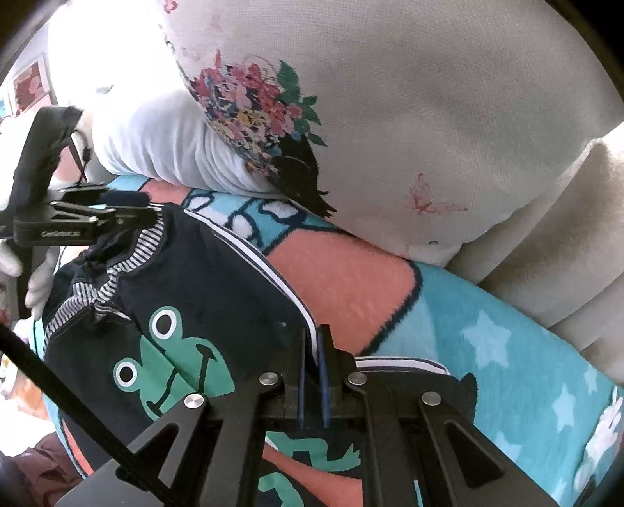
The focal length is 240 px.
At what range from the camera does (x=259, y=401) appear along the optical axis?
65 mm

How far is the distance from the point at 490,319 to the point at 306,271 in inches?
7.05

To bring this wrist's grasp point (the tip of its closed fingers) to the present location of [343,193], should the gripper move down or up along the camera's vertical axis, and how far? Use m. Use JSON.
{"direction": "up", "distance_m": 0.086}

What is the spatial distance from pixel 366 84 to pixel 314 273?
0.503 feet

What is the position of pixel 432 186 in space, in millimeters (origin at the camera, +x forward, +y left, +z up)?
(117, -71, 46)

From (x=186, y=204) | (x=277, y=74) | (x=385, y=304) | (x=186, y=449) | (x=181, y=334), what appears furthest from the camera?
(x=186, y=204)

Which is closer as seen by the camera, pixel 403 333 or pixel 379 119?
pixel 379 119

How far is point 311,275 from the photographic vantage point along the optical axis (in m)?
0.205

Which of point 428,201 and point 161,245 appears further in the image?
point 161,245

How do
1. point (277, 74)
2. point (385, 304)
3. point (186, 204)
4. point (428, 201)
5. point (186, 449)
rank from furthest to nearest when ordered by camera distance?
point (186, 204)
point (385, 304)
point (428, 201)
point (277, 74)
point (186, 449)

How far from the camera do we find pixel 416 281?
19.8 centimetres

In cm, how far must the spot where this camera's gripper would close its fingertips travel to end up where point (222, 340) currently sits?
6.2

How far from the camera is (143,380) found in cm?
13.4

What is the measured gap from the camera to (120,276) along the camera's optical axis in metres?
0.196

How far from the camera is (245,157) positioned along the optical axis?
0.188 metres

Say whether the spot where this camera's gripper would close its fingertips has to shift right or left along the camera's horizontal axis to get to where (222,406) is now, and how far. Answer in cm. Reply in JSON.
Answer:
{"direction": "left", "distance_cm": 2.7}

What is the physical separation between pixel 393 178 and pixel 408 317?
0.111m

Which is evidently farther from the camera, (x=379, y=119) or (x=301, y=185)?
(x=301, y=185)

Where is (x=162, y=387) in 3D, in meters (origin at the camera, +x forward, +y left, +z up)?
(0.132, 0.101, -0.083)

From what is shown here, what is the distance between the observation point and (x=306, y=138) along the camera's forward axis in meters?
0.124

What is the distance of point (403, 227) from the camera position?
6.60 inches

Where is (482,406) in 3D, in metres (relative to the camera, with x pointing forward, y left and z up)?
(0.130, -0.140, -0.110)

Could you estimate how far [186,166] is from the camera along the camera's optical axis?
0.243 meters

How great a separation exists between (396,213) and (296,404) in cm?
13.3

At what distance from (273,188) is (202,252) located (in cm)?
9.5

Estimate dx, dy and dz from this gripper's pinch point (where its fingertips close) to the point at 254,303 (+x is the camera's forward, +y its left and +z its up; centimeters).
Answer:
(2.6, 3.5, 1.3)

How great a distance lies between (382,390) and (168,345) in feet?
0.495
